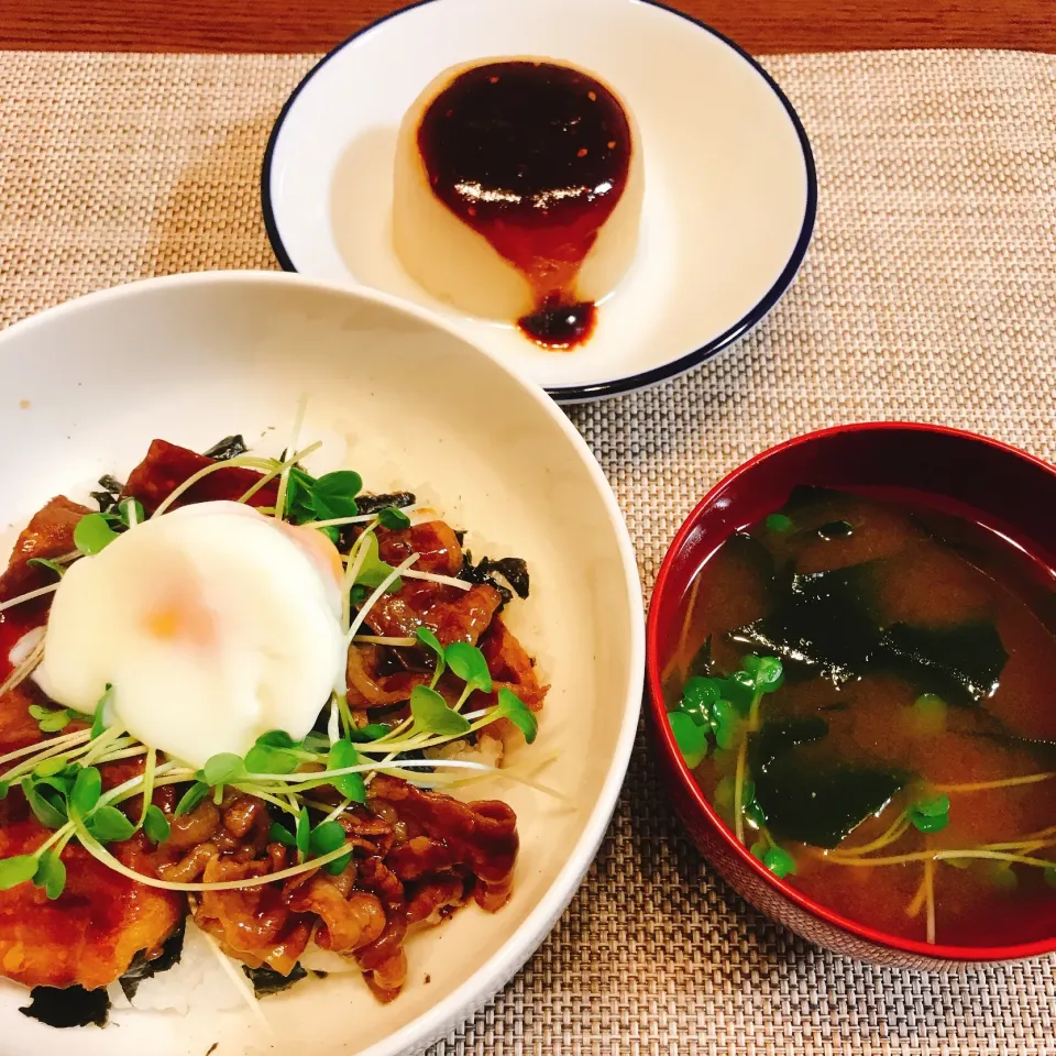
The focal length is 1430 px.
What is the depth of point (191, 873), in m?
0.301
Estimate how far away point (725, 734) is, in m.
0.325
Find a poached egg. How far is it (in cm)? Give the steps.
Pixel: (200, 629)
Opposite edges: (44, 651), (339, 612)
Size in the image = sqrt((339 - 44)**2 + (651 - 612)**2) = 298 px
Real size ~ 6.5 cm
Distance = focal length * real size / size in the image = 1430 * 6.5 / 298 = 31.2 cm
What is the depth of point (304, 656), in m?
0.311
